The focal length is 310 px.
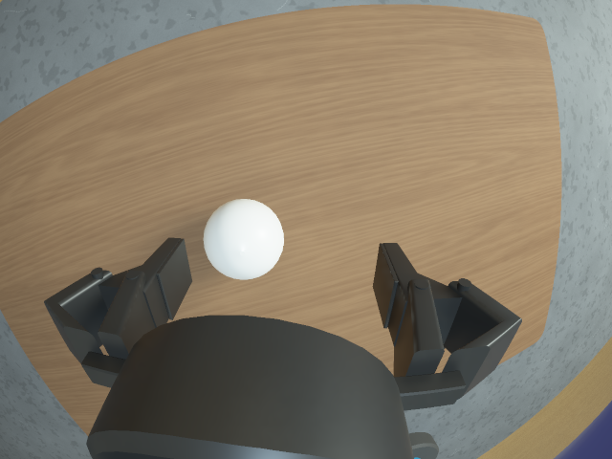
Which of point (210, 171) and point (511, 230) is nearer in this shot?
point (210, 171)

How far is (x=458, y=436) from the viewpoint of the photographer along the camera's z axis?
30.0 cm

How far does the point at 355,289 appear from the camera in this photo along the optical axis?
0.679ft

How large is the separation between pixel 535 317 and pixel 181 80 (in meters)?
0.379

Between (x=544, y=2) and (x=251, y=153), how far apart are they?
29.5 cm

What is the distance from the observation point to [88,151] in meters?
0.152

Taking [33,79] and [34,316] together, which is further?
[34,316]

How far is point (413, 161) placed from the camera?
18.8cm

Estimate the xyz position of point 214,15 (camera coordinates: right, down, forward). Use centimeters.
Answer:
(-5.3, -12.3, 14.4)

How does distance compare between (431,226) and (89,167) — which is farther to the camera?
(431,226)

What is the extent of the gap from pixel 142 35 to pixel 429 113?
7.27 inches

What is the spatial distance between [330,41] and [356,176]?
0.084 metres

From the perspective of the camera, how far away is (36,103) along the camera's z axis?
0.135m

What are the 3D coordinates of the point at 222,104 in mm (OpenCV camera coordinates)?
(-47, -70, 160)

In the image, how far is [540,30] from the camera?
17.4cm

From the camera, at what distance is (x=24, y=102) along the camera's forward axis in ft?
0.435

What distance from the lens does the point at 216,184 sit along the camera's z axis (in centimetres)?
17.3

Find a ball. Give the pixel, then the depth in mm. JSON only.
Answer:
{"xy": [243, 239], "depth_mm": 141}
